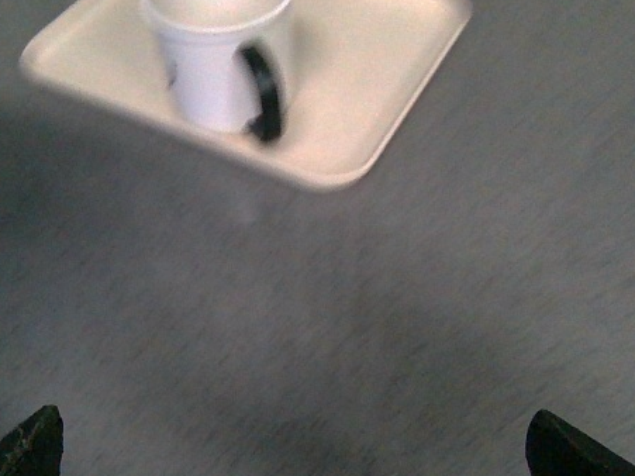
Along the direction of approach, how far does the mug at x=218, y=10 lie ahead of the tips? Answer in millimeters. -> About 340 millimeters.
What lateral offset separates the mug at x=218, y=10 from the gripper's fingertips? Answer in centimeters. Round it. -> Left 3 centimeters.
